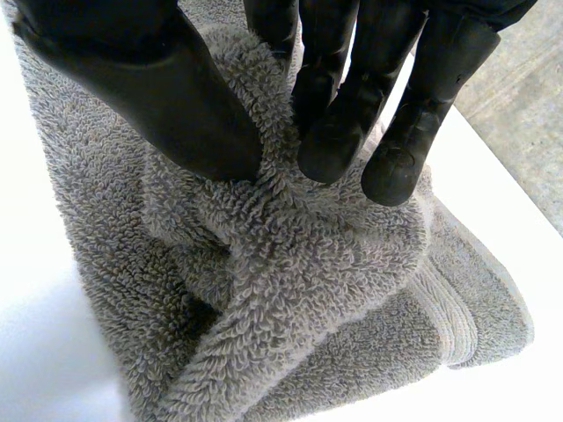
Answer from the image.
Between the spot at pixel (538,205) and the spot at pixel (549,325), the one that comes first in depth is the spot at pixel (549,325).
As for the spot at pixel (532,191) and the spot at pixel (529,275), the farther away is the spot at pixel (532,191).
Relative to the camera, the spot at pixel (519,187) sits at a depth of 59.3 centimetres.
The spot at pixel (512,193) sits 55.1 centimetres from the camera.
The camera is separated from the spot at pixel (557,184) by 56.9 centimetres.
